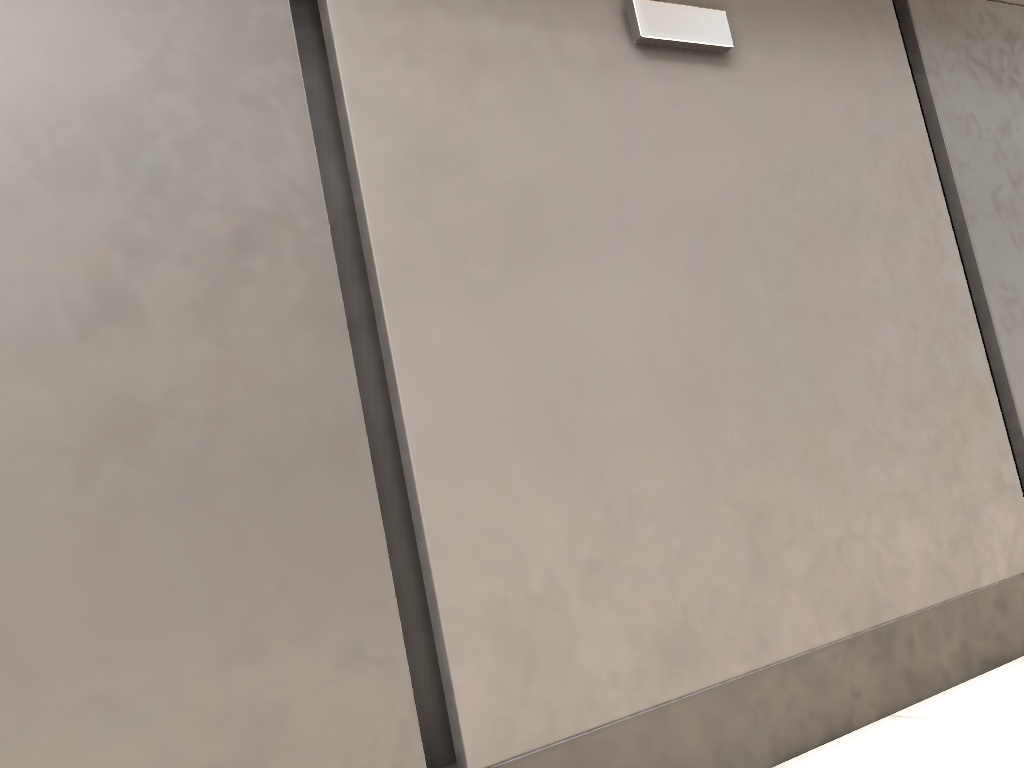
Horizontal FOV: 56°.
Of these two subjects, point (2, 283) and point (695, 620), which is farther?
point (695, 620)

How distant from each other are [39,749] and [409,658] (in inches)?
9.98

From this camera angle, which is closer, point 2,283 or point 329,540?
point 2,283

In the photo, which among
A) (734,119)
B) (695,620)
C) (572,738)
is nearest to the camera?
(572,738)

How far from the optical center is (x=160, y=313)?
632mm

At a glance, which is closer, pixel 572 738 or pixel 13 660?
pixel 13 660

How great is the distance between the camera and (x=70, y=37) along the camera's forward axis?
2.101 ft

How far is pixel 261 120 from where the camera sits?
69.7cm

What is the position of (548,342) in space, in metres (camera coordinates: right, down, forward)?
(0.030, -0.034, 0.784)

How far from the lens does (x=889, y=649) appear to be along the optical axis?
0.906 meters

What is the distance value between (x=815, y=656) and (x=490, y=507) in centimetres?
35.1

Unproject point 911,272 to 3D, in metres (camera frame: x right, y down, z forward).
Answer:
(0.436, -0.122, 1.046)

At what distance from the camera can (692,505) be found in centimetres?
82.3

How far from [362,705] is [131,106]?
1.428 feet

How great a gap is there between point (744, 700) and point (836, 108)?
24.88 inches

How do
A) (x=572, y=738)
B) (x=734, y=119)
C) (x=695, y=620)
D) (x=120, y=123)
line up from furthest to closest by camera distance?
(x=734, y=119) > (x=695, y=620) > (x=572, y=738) > (x=120, y=123)

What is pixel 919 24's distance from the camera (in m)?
1.156

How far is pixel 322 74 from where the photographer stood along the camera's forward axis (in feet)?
2.547

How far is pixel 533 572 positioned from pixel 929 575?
46.2 cm

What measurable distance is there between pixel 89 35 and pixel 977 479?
0.936m

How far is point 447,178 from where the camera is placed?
76.8 cm

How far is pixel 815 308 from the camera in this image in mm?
955

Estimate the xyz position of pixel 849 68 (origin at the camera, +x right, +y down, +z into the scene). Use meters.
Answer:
(0.376, -0.352, 1.067)
